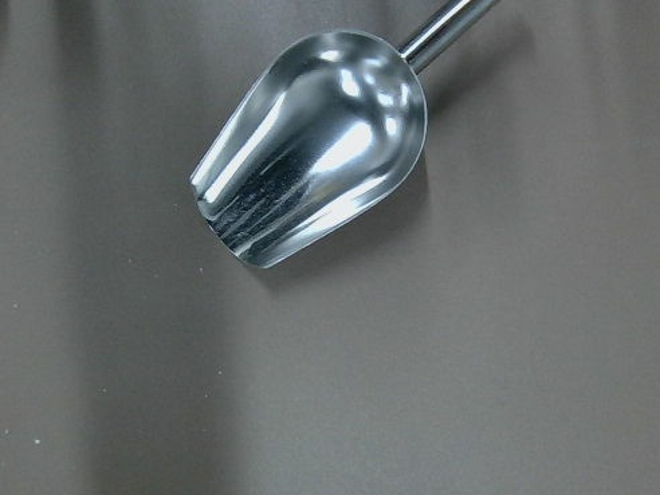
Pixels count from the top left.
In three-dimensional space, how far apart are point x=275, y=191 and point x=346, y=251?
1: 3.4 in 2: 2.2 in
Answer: 2
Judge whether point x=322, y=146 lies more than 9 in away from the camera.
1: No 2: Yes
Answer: 2
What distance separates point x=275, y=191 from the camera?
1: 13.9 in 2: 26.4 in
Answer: 1
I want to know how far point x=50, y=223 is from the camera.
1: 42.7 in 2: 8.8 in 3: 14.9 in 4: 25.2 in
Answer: 3
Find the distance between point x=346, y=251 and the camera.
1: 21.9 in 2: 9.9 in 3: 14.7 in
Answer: 3
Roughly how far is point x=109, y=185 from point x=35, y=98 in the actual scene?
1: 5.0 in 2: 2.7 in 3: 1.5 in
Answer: 2
